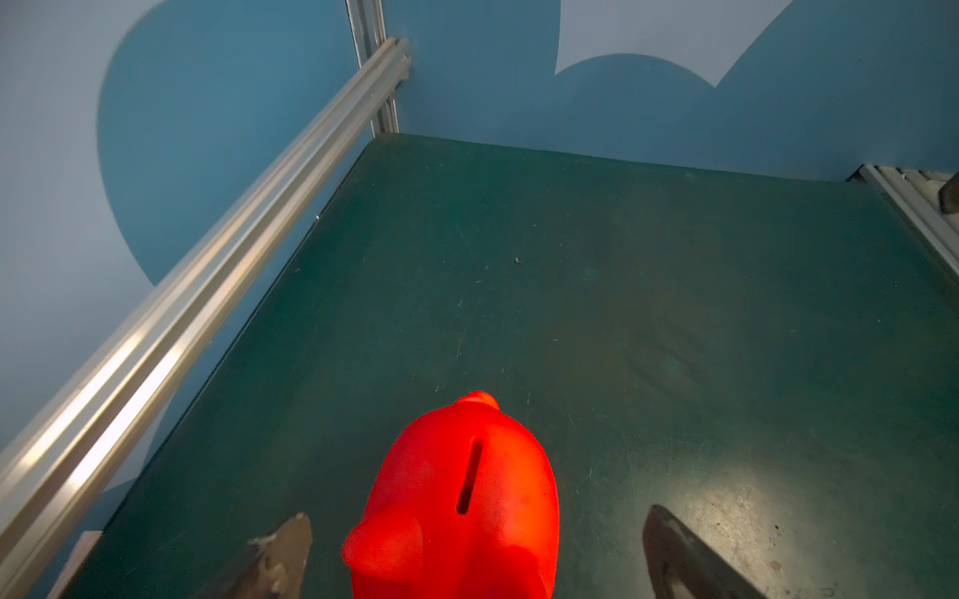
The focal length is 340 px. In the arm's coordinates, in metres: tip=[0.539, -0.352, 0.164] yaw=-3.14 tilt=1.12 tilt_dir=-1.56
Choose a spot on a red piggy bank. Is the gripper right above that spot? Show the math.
Red piggy bank: at (467, 492)
Where the gripper would land: (476, 523)
Error right in the image ≈ -0.003 m
Error up in the image ≈ 0.011 m
Image right, in the arm's axes = (cos(yaw), sin(yaw)) = (cos(-3.14), sin(-3.14)) = (-1.000, -0.002)
Image up, in the arm's axes = (-sin(yaw), cos(yaw)) = (0.002, -1.000)
Move = error right × image right + error up × image up = -0.003 × (-1.000, -0.002) + 0.011 × (0.002, -1.000) = (0.003, -0.011) m
Goal = tip + move = (0.539, -0.352) + (0.003, -0.011) = (0.542, -0.363) m
Length of the move = √(0.003² + (-0.011)²) = 0.011 m
Lined up (within 0.02 m)? 0.011 < 0.02, so yes
